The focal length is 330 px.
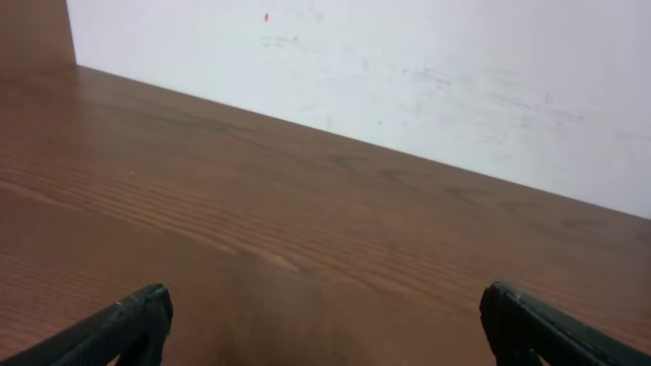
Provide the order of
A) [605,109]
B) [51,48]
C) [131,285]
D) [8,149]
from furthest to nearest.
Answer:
1. [51,48]
2. [605,109]
3. [8,149]
4. [131,285]

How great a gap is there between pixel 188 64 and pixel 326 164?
32.6cm

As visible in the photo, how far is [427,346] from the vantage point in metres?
0.285

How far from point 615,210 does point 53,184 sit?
88.7 cm

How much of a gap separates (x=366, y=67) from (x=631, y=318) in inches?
19.24

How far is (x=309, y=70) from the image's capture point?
1.897 ft

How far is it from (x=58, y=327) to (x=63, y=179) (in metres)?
0.189

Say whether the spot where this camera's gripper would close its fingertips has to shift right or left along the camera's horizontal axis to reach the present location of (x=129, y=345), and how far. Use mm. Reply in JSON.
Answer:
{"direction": "left", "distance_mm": 45}

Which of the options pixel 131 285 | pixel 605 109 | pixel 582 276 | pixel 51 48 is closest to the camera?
pixel 131 285

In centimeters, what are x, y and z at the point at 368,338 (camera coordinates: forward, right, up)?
(27.8, 3.4, -13.1)

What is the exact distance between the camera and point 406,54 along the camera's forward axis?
54.3 centimetres

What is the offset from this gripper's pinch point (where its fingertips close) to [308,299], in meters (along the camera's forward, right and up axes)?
(0.202, -0.017, -0.071)

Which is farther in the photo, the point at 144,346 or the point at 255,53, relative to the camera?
the point at 255,53

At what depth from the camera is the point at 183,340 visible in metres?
0.241

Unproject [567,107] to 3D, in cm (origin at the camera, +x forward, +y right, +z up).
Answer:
(54.9, 40.1, 12.8)

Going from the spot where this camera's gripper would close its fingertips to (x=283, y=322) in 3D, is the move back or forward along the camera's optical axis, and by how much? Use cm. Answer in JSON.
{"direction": "forward", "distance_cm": 17.6}

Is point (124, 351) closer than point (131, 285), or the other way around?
point (124, 351)

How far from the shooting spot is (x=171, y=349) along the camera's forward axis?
0.234 m

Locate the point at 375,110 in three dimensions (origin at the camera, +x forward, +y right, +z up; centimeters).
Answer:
(59.6, 8.6, 13.2)

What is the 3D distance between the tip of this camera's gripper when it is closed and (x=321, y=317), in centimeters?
20.6

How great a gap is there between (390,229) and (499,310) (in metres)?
0.331

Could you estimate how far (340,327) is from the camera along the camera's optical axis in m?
0.280

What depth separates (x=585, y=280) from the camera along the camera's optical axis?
418 mm

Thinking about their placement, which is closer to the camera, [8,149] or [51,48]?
[8,149]

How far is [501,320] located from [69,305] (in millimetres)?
290

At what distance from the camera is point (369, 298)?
31.4 cm

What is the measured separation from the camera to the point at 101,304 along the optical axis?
0.249m
